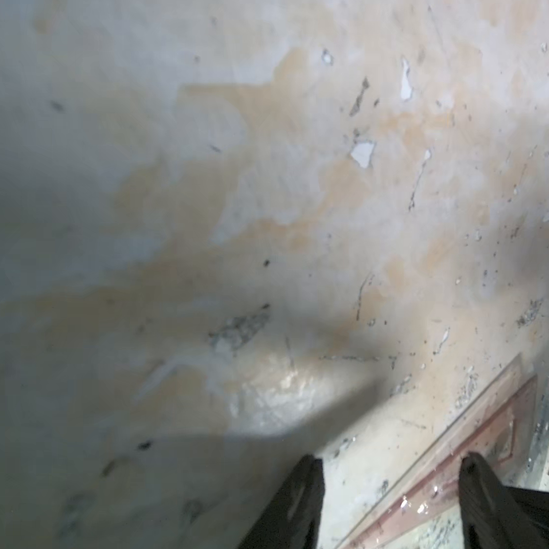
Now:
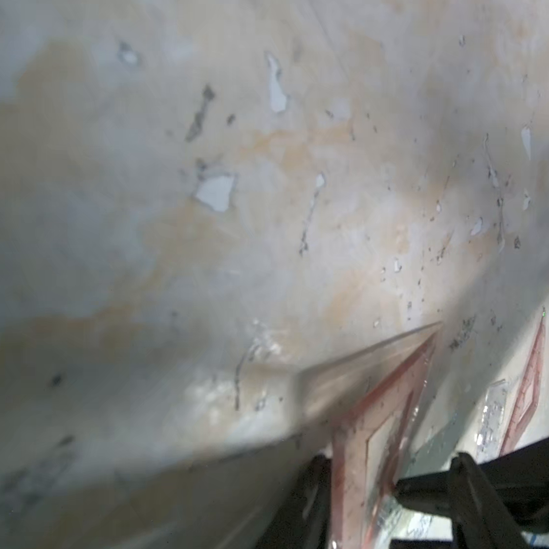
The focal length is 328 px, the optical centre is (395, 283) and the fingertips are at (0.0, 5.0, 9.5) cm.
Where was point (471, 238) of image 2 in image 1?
[542, 224]
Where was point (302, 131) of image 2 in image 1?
[419, 115]
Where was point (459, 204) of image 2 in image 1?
[533, 191]
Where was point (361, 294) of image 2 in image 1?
[448, 252]
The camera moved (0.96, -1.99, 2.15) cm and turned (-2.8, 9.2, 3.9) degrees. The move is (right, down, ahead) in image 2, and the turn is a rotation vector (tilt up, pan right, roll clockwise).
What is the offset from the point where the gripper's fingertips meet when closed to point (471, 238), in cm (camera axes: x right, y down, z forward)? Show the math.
Same point in image 1: (542, 224)
Lens distortion: small
Corrected for the turn = (542, 224) rotated by (2.8, -9.2, -3.9) degrees = (479, 203)
Shift in y = 203 - 238 = -35 px
Pixels from centre = 203 - 283 = -80 px
Depth = (focal length * move down - pixels from centre * move ahead) / shift = (328 * (-1.99) - (-80) * 2.15) / (-35) = (-652.72 - (-172)) / (-35) = -480.72 / (-35) = 13.7 cm
Right of the camera = (x - centre x) * depth / focal length = (471 - 395) * 13.7 / 328 = 3.2 cm
Down from the camera = (y - centre y) * depth / focal length = (238 - 283) * 13.7 / 328 = -1.9 cm
Offset = (right, down, depth) - fingertips = (3.2, -1.9, 13.7) - (0.0, 5.0, 9.5) = (3.2, -6.9, 4.2) cm
Between the fingers? no
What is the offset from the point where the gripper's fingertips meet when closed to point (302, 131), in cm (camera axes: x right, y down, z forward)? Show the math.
Same point in image 1: (419, 115)
Lens distortion: small
Corrected for the turn = (419, 115) rotated by (2.8, -9.2, -3.9) degrees = (354, 94)
Shift in x = 354 - 302 = 52 px
Pixels from centre = 354 - 395 = -41 px
Depth = (focal length * move right - pixels from centre * move ahead) / shift = (328 * 0.96 - (-41) * 2.15) / 52 = (314.88 - (-88.15)) / 52 = 403.03 / 52 = 7.8 cm
Right of the camera ≈ -2.2 cm
Down from the camera ≈ -3.4 cm
Offset = (right, down, depth) - fingertips = (-2.2, -3.4, 7.8) - (0.0, 5.0, 9.5) = (-2.2, -8.4, -1.7) cm
Between the fingers? no
